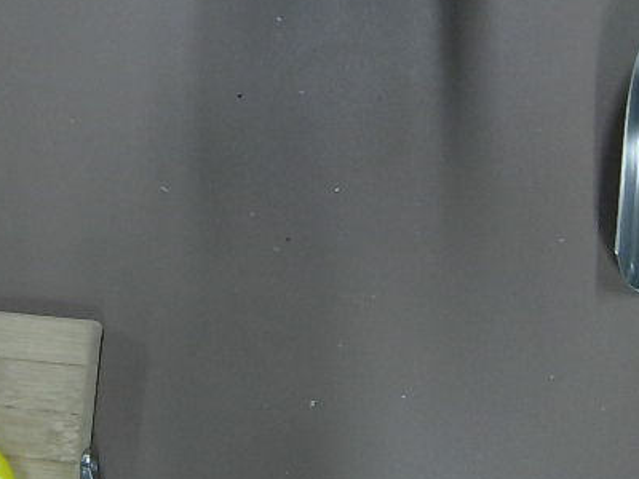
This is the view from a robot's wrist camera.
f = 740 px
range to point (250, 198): 36.5 cm
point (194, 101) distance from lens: 36.9 cm
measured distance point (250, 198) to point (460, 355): 12.7 cm
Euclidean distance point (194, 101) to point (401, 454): 20.0 cm
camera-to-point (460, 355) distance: 35.7 cm
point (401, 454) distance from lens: 35.5 cm
